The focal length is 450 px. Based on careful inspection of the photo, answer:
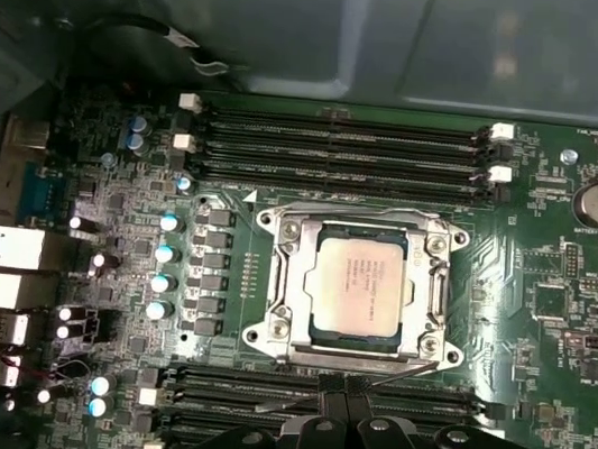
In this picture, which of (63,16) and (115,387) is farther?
(115,387)

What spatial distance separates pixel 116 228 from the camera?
0.220 metres

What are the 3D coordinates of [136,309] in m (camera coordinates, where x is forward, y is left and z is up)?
(0.214, 0.077, -0.040)

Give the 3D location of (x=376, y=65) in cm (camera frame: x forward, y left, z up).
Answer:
(18.8, -3.3, 6.8)

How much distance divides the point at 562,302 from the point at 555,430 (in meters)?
0.058

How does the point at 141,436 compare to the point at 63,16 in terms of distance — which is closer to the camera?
the point at 63,16

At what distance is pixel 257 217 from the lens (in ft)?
0.711

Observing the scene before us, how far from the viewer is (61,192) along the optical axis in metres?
0.222

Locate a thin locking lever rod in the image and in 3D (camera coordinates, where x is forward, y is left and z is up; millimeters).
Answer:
(401, 376), at (202, -47, -70)

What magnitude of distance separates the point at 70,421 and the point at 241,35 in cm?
19.0

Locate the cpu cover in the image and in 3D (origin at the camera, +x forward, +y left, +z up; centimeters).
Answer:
(286, 273), at (20.8, 0.6, -2.3)

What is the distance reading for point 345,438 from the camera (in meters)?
0.106

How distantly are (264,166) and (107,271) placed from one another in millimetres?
91

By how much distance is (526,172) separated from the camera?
8.44 inches

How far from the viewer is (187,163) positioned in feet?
0.681

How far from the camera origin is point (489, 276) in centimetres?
20.8

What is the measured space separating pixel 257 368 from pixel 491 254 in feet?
0.406

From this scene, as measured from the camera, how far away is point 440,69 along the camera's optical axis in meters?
0.184
